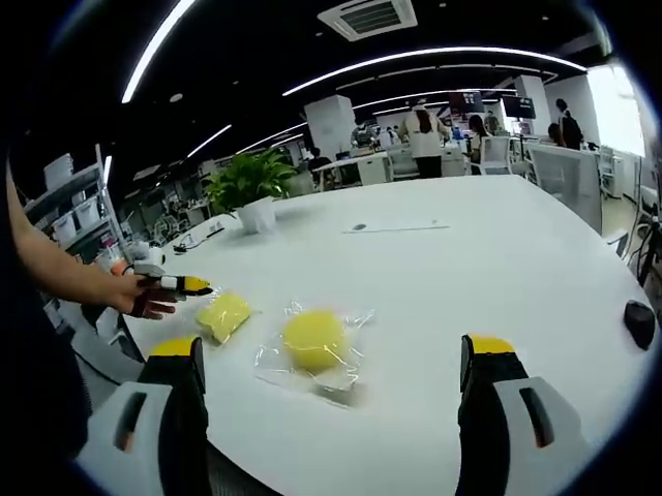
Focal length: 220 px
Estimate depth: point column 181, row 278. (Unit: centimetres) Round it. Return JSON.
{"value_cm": 35}
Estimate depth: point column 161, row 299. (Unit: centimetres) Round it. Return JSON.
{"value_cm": 34}
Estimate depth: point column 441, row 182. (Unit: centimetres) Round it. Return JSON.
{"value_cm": 87}
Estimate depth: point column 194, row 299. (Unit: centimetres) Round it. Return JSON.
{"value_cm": 48}
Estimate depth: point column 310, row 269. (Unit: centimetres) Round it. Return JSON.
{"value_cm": 48}
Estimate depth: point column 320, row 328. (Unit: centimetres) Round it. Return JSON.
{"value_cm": 25}
